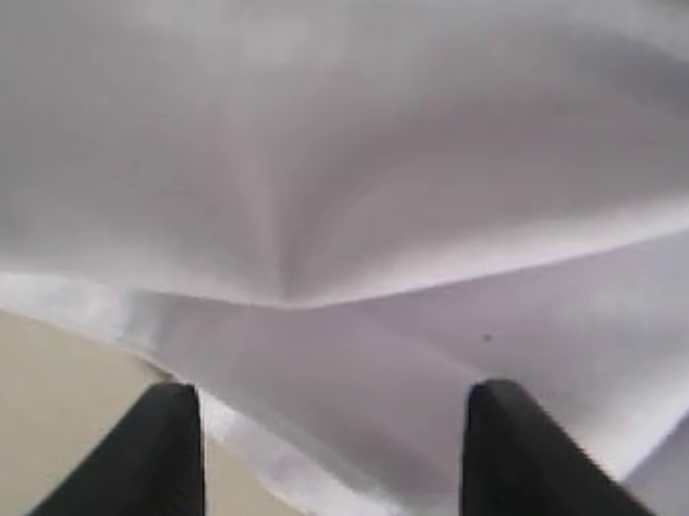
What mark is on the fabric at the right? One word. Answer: Dot
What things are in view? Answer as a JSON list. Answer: ["pale fabric", "beige surface", "two gripper fingers"]
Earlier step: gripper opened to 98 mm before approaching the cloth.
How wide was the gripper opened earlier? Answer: 98 mm
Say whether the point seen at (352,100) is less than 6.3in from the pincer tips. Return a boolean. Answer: True
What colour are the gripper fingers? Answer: Black
